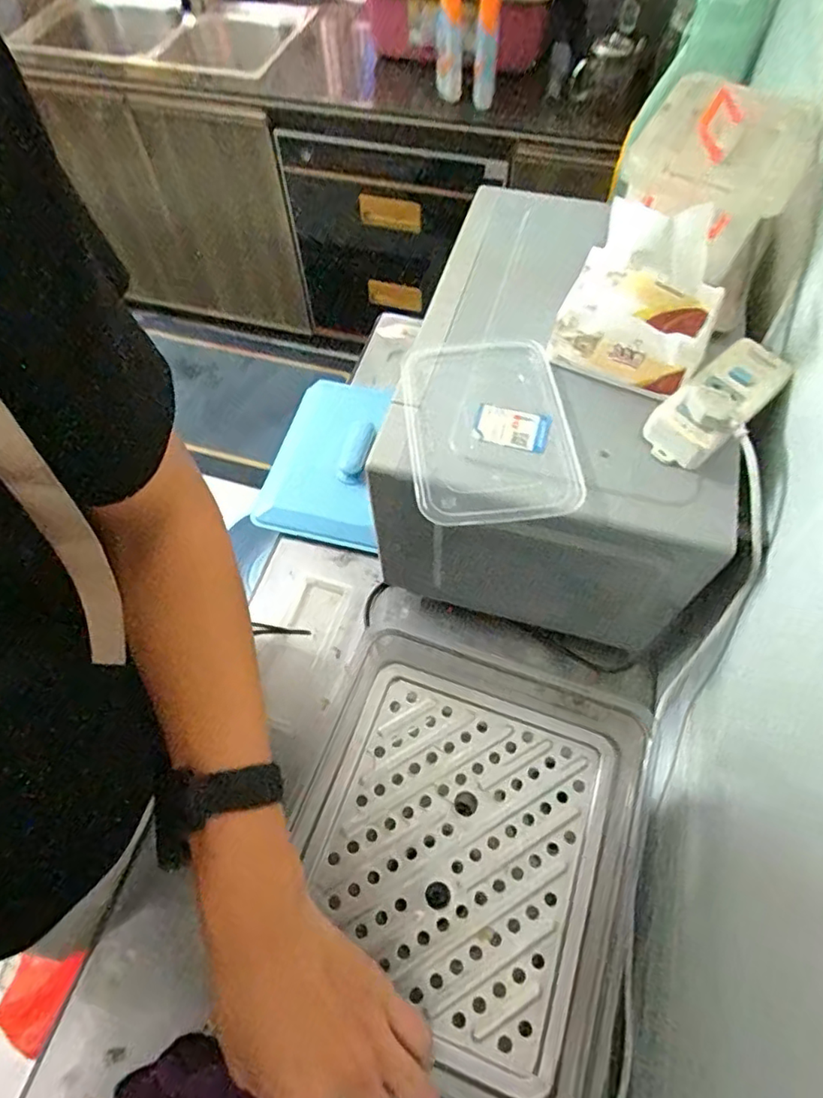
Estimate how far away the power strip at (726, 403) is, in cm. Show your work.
Edges: (654, 457), (772, 352)
Real size ≈ 13.9 cm
Size in the image = √((772 − 654)² + (457 − 352)²) = 158 px
Focal length ≈ 590 px
Depth = focal length × real size / size in the image = 590 × 13.9 / 158 = 51.9 cm
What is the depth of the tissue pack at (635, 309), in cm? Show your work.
Edges: (709, 205), (646, 394)
Real size ≈ 17.5 cm
Size in the image = √((709 − 646)² + (394 − 205)²) = 199 px
Depth = focal length × real size / size in the image = 590 × 17.5 / 199 = 51.9 cm
